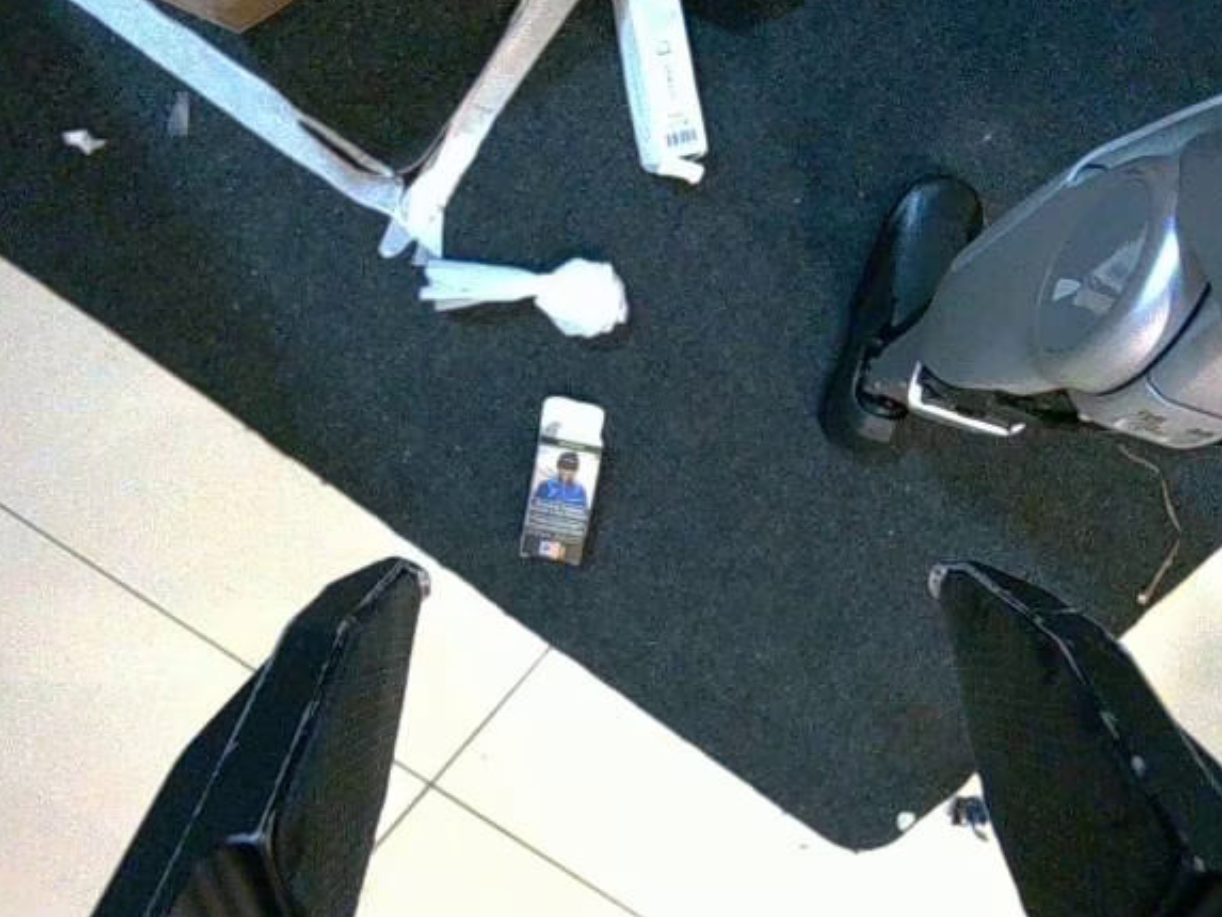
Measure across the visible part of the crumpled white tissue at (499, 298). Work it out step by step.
True span ≈ 14.8 cm
Endpoints: (421, 298), (625, 298)
Span in pixels = 625 - 421 = 204 px
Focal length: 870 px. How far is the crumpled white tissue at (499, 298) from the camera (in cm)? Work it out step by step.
Distance from the camera = focal length × true span / span in pixels = 870 × 14.8 / 204 = 63.1 cm
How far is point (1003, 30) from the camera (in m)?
0.574
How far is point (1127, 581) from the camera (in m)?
0.688
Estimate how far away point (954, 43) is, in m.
0.576
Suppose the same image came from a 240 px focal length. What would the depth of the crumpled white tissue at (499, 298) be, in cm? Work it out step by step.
Distance from the camera = focal length × true span / span in pixels = 240 × 14.8 / 204 = 17.4 cm
